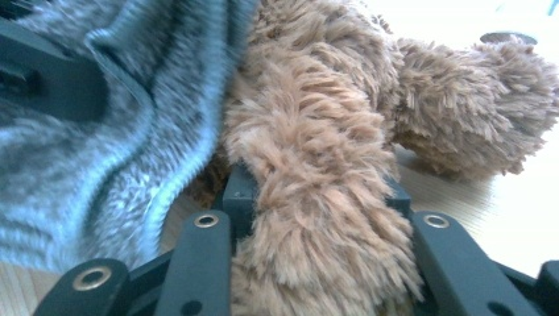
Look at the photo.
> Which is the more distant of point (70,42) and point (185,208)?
Point (185,208)
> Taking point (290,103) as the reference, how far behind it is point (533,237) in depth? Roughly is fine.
About 2 inches
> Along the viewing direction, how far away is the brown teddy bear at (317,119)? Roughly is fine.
About 3 inches
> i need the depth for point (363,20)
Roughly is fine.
About 4 inches
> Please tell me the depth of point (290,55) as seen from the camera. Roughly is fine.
About 4 inches
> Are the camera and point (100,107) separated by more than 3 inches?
Yep
